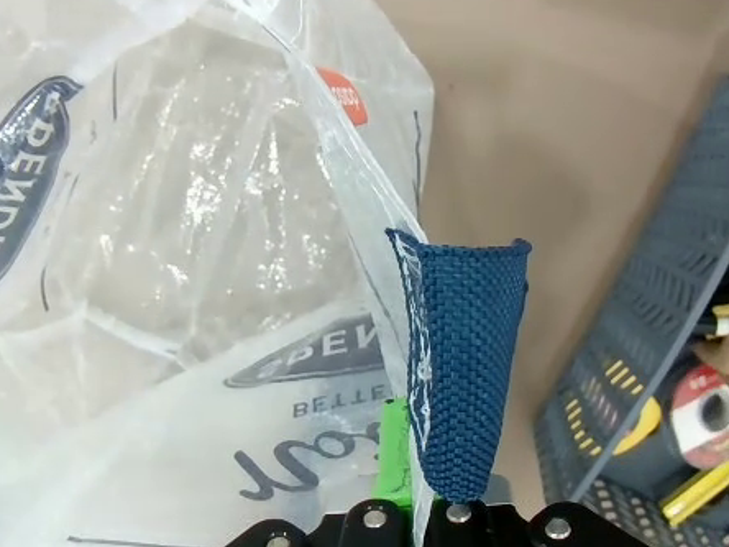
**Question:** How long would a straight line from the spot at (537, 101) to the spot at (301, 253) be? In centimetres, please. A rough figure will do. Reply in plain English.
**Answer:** Straight-line distance, the spot at (537, 101) to the spot at (301, 253): 17 cm.

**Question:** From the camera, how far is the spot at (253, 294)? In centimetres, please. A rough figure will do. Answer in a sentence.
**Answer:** The distance from the camera to the spot at (253, 294) is 35 cm.

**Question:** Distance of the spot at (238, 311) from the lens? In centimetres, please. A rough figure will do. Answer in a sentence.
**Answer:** The spot at (238, 311) is at a depth of 35 cm.

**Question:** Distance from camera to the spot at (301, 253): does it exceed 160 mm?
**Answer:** yes

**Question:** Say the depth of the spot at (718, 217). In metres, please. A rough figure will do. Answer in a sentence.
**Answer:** The spot at (718, 217) appears at a camera distance of 0.24 m.

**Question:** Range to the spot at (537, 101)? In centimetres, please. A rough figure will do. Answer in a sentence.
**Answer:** From the lens, the spot at (537, 101) is about 34 cm away.

